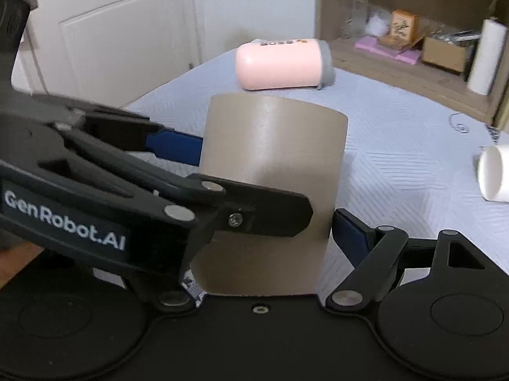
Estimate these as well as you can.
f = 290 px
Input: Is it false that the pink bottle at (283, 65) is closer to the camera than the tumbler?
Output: yes
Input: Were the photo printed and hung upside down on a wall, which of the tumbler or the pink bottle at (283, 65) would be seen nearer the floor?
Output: the pink bottle
